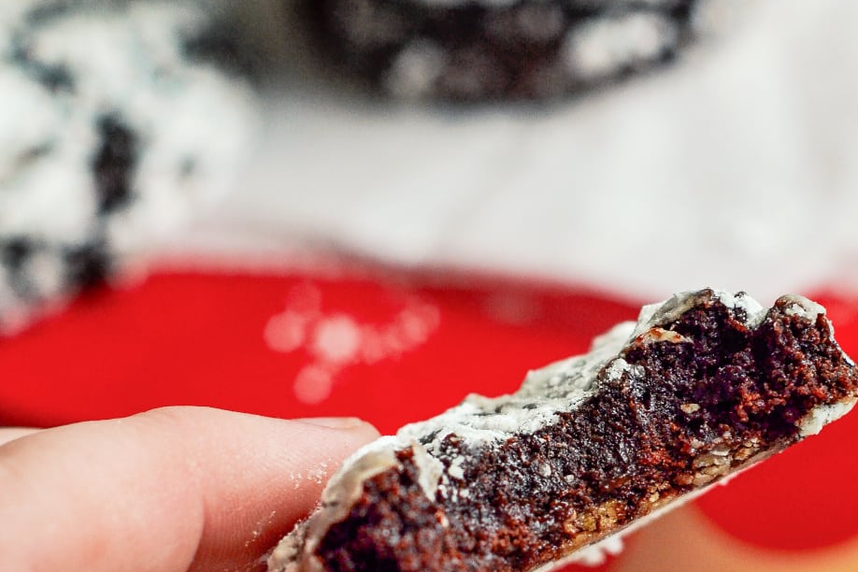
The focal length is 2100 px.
Along its longest axis, how long is the blurred cookie in background at (500, 38)? Roughly is fine.
6 cm.
The blurred cookie in background at (500, 38) and the chocolate crinkle cookie at (536, 481): which of them is farther from the lens?
The blurred cookie in background.
